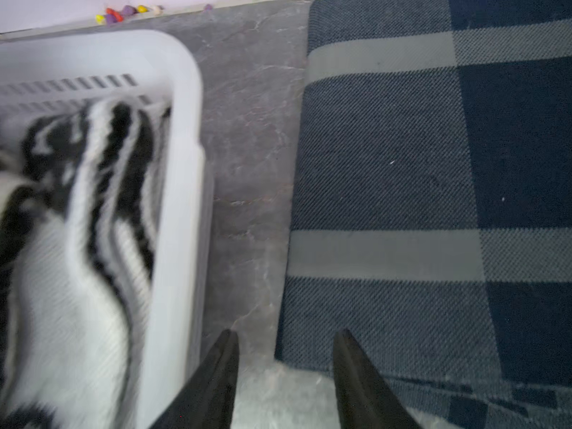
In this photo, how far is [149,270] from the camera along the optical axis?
11.1 cm

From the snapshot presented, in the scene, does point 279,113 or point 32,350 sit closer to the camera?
point 32,350

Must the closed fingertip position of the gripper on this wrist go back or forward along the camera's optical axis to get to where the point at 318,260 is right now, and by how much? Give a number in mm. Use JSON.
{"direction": "forward", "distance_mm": 72}

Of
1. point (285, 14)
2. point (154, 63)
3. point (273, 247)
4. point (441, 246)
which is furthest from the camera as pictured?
point (285, 14)

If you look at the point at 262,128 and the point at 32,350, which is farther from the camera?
the point at 262,128

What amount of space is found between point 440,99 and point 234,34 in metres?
0.203

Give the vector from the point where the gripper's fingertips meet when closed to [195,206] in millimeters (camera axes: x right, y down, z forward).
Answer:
(-38, -53, 7)

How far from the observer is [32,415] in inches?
4.14

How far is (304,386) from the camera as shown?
17.6cm

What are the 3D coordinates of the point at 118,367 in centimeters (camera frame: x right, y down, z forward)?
(-7.0, 6.0, 10.0)

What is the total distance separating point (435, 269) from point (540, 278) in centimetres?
5.8

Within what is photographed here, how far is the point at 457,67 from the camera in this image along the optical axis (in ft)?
0.607

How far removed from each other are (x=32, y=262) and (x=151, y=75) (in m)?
0.107

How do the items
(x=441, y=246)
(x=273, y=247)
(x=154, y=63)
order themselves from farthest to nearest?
1. (x=273, y=247)
2. (x=441, y=246)
3. (x=154, y=63)

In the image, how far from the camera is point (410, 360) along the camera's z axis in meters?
0.154

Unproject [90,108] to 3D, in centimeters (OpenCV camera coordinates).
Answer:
(-9.1, -4.6, 11.0)

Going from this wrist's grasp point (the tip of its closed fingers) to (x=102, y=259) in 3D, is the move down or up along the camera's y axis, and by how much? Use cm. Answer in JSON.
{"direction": "up", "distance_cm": 3.1}

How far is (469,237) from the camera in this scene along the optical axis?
16.0 cm

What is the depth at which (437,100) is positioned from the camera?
18.1 cm

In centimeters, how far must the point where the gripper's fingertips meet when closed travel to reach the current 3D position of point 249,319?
10.1

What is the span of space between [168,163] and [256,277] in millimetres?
114

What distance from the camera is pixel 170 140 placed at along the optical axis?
0.362ft

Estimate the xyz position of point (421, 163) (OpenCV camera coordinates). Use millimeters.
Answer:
(97, -34, 174)

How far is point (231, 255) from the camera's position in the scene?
0.657ft

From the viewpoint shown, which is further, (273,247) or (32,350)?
(273,247)

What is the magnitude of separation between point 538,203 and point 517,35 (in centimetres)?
12.4

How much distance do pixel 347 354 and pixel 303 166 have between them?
0.430 feet
